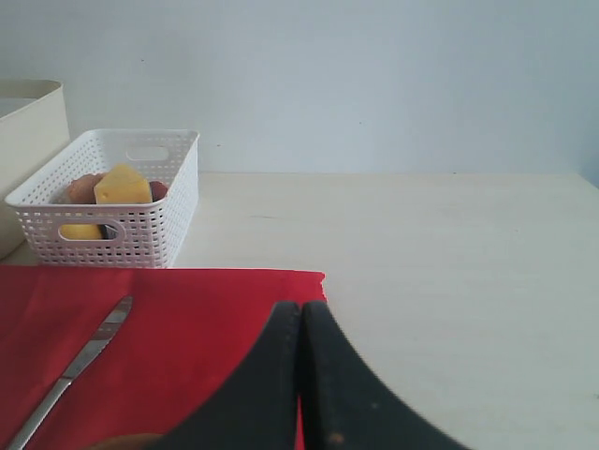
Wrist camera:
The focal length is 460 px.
depth at point (584, 339) = 40.3 centimeters
farther-by point (38, 217) vs point (102, 435) = 11.7 centimeters
camera range to point (461, 110) = 65.5 centimeters
point (567, 63) depth value = 61.9 centimeters
viewer distance to point (202, 99) = 65.4 centimeters
depth at point (219, 210) = 60.1 centimeters
real distance point (584, 339) to point (38, 217) = 49.6 centimeters
